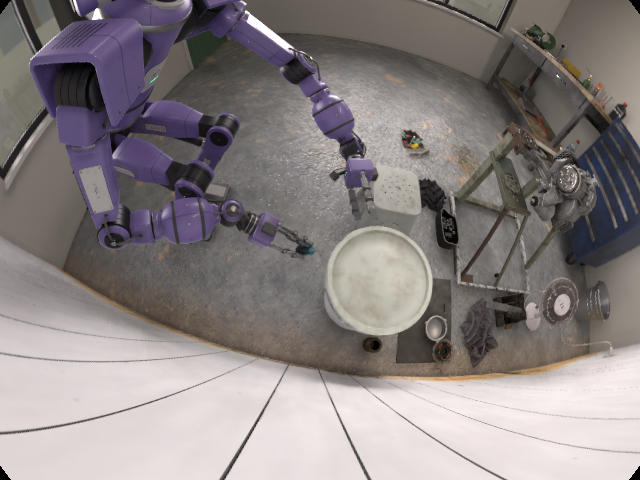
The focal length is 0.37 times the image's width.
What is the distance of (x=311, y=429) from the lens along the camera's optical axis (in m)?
0.22

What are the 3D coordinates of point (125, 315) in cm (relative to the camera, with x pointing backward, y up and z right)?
(-60.1, -26.5, -68.4)

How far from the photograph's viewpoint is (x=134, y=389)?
16.6 cm

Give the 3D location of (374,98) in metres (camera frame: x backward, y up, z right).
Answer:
(-1.481, 1.035, 0.399)

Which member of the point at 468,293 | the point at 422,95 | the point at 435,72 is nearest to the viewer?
the point at 468,293

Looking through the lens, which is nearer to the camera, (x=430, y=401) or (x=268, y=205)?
(x=430, y=401)

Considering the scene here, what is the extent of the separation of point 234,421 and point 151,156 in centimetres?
67.8

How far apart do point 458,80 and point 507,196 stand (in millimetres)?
2140

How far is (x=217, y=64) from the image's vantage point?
1.66 meters

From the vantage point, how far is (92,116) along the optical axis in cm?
21.5

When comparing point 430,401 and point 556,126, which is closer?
point 430,401

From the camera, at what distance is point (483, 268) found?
1.01m

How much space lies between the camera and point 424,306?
56.5 cm

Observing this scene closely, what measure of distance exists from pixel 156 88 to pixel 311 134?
141.9cm

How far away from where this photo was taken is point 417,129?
1.37m

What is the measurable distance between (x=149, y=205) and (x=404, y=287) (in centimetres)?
125.8

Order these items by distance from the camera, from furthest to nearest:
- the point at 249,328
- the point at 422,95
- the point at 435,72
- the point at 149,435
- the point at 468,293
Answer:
the point at 435,72 > the point at 422,95 > the point at 468,293 > the point at 249,328 > the point at 149,435

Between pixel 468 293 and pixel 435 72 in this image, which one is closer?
pixel 468 293

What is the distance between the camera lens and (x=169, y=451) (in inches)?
3.76

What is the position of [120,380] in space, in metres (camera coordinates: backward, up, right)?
(-0.167, -0.162, -0.230)

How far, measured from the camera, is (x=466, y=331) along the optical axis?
87.2cm

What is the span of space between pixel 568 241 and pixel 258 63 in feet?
10.02

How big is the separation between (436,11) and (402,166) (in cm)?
219.2
